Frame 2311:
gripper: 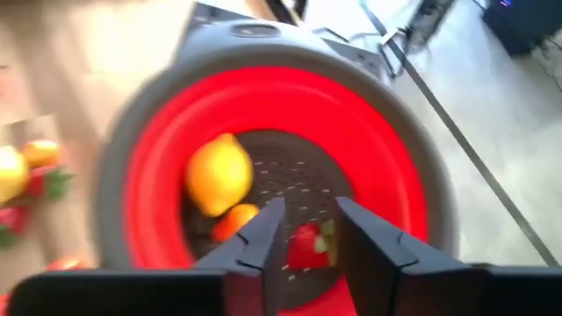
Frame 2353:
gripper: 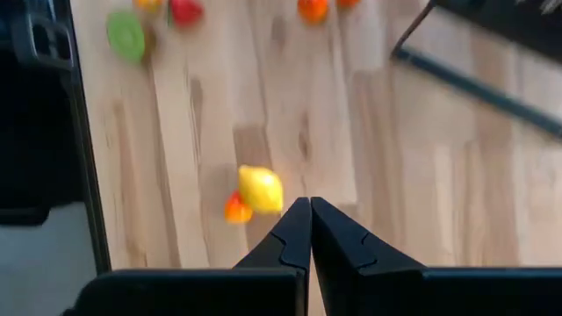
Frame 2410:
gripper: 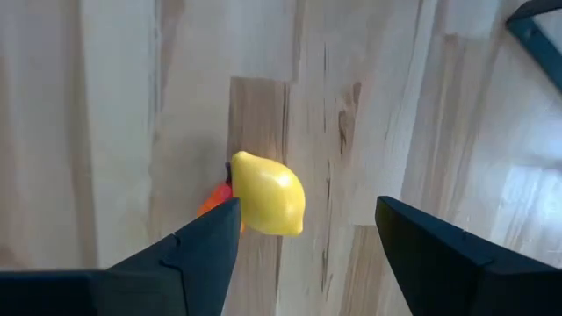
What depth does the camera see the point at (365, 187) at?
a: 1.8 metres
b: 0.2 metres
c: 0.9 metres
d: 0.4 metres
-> b
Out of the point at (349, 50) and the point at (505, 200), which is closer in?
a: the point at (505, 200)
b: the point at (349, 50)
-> b
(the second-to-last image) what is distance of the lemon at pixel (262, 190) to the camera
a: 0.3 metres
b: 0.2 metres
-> a
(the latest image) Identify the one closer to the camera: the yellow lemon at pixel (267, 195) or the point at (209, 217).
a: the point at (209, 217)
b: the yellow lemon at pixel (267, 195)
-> a
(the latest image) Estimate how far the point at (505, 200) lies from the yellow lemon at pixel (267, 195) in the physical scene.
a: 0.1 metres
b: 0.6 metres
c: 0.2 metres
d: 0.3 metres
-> c
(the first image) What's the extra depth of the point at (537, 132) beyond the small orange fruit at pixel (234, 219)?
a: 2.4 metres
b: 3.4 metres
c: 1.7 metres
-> c
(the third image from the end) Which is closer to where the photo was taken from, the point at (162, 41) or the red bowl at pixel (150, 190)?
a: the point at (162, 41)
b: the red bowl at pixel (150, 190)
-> b
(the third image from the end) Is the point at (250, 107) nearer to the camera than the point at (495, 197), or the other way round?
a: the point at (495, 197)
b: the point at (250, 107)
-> b
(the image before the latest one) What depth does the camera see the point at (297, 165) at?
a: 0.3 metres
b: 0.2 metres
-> a
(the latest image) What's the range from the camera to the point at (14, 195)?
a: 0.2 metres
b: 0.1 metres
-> a
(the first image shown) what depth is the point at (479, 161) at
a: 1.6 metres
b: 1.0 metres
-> a
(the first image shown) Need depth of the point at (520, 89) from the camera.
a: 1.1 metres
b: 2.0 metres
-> b
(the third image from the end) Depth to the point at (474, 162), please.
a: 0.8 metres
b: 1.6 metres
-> b
